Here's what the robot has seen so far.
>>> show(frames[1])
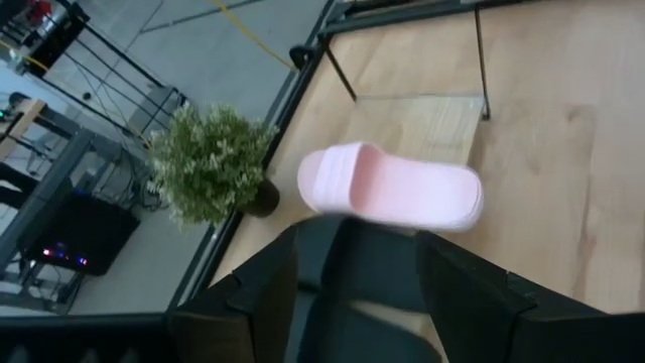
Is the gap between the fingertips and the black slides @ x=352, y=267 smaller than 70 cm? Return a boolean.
true

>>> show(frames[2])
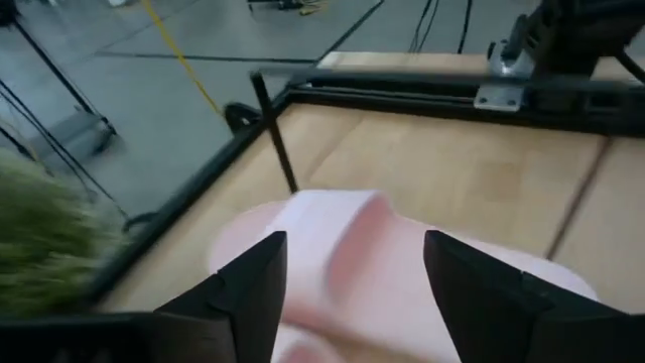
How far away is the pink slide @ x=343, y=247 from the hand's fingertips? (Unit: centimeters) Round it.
~10 cm

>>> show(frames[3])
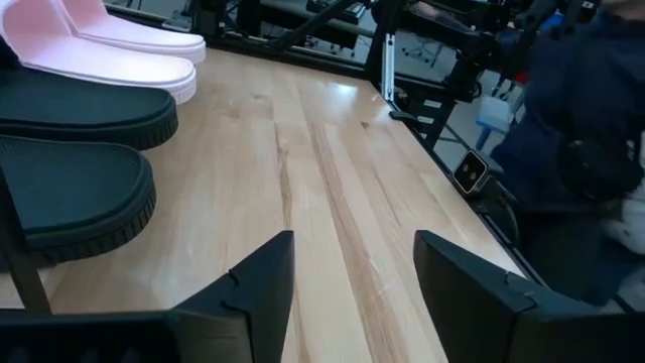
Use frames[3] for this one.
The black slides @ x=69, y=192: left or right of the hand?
left

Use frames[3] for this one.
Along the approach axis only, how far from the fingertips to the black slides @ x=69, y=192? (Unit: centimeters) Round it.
~5 cm

